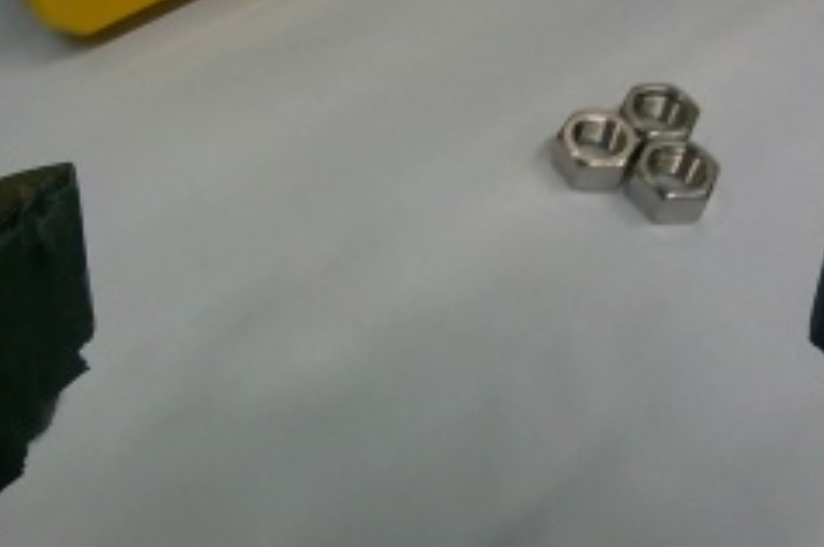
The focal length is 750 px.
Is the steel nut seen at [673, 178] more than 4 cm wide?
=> Nope.
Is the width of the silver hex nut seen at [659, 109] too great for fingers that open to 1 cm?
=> Yep.
